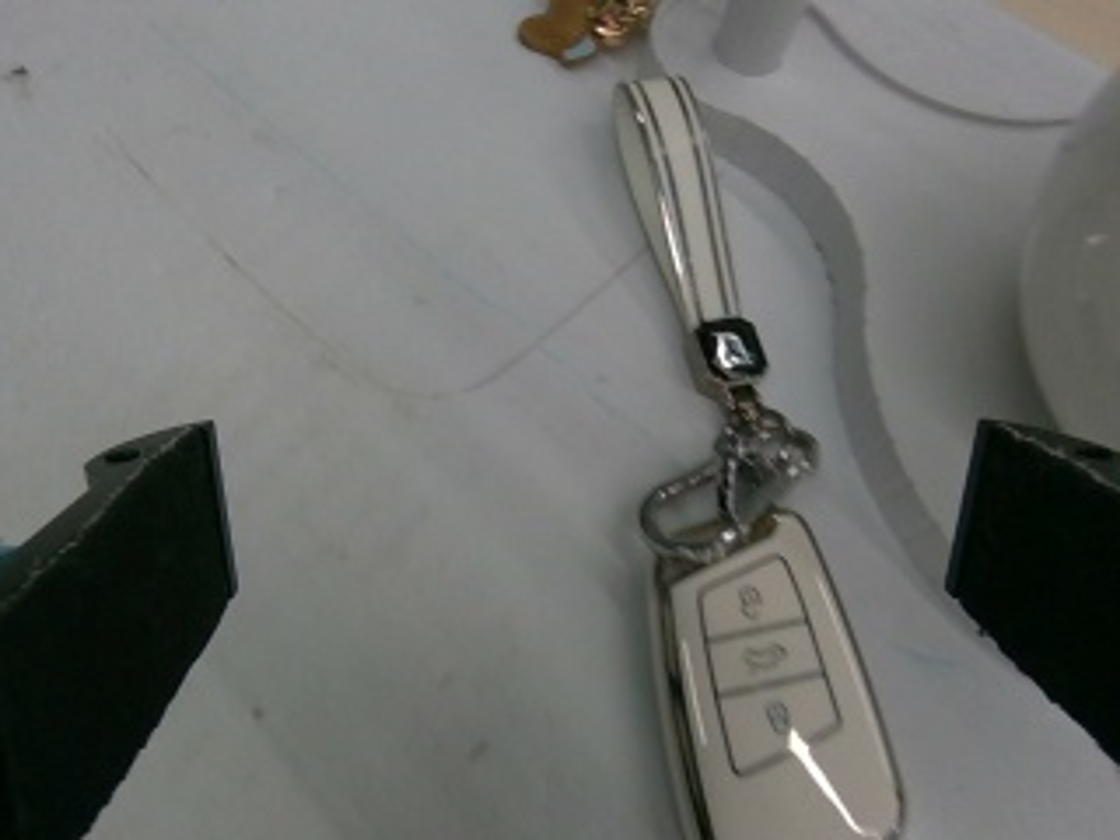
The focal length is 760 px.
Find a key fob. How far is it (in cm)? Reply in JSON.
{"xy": [778, 743], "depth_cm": 13.9}
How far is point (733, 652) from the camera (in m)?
0.146
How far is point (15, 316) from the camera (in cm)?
18.4
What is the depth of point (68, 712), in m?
0.064
